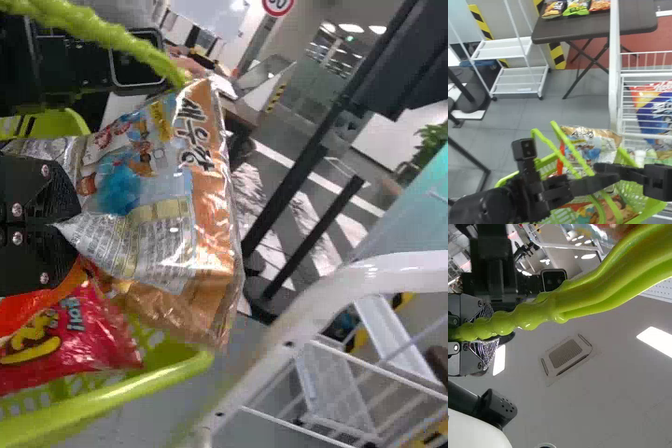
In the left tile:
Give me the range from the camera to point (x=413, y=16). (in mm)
1399 millimeters.
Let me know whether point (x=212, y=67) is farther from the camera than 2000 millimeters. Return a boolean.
False
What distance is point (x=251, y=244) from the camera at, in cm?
212.3 centimeters.
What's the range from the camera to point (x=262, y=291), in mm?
2169 millimeters.
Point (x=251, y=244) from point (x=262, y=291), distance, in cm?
28.8 centimeters.
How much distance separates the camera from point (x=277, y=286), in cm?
210.9 centimeters.
